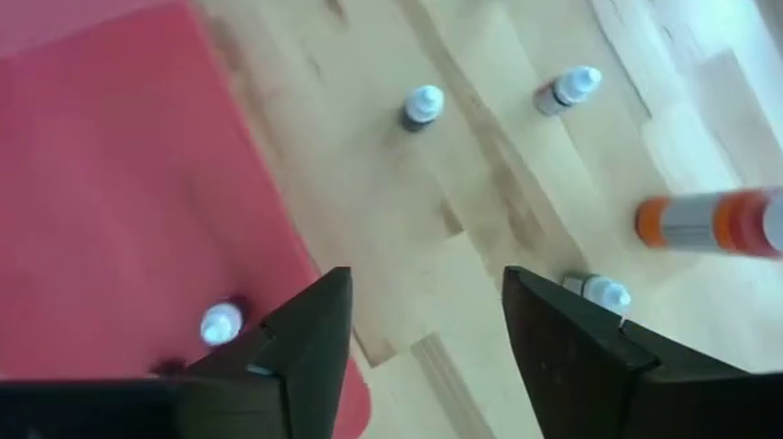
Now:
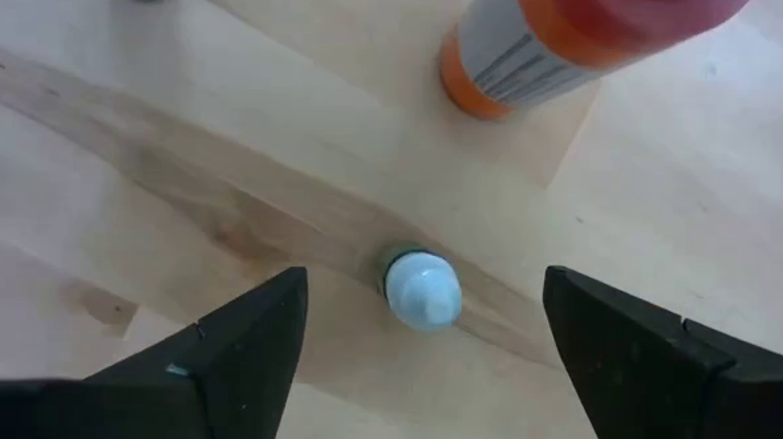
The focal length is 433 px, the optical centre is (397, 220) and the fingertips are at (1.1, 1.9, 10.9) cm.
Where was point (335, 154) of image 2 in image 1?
[577, 219]
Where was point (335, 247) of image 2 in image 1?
[554, 258]
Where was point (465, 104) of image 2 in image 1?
[642, 233]
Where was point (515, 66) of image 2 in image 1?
[688, 232]
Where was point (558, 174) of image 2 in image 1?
[661, 286]
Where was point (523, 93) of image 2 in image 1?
[678, 243]
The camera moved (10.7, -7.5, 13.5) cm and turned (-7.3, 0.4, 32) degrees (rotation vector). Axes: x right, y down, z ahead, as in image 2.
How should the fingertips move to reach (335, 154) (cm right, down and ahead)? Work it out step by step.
Same point in image 1: (577, 219)
Lens distortion: small
With the camera's turn undone = (577, 219) rotated by (7.3, -0.4, -32) degrees = (534, 70)
Shift in x = 534 − 335 = 199 px
Pixels from centre = 534 − 397 = 137 px
Depth = (focal length × move right − pixels from centre × move ahead) / shift = (433 × 10.7 − 137 × 13.5) / 199 = (4633.1 − 1849.5) / 199 = 2783.6 / 199 = 14.0 cm
Right of the camera = (x − centre x) × depth / focal length = (335 − 397) × 14.0 / 433 = -2.0 cm
Down from the camera = (y − centre y) × depth / focal length = (154 − 220) × 14.0 / 433 = -2.1 cm
From the fingertips = (right, down, depth) − fingertips = (-2.0, -2.1, 14.0) − (1.1, 1.9, 10.9) = (-3.1, -4.0, 3.1) cm
Is that point where the fingertips would close? no
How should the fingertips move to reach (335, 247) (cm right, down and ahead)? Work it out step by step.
Same point in image 1: (554, 258)
Lens distortion: small
With the camera's turn undone = (554, 258) rotated by (7.3, -0.4, -32) degrees = (533, 117)
Shift in x = 533 − 335 = 198 px
Pixels from centre = 533 − 397 = 136 px
Depth = (focal length × move right − pixels from centre × move ahead) / shift = (433 × 10.7 − 136 × 13.5) / 198 = (4633.1 − 1836) / 198 = 2797.1 / 198 = 14.1 cm
Right of the camera = (x − centre x) × depth / focal length = (335 − 397) × 14.1 / 433 = -2.0 cm
Down from the camera = (y − centre y) × depth / focal length = (247 − 220) × 14.1 / 433 = 0.9 cm
From the fingertips = (right, down, depth) − fingertips = (-2.0, 0.9, 14.1) − (1.1, 1.9, 10.9) = (-3.1, -1.0, 3.2) cm
Is that point where the fingertips would close? no
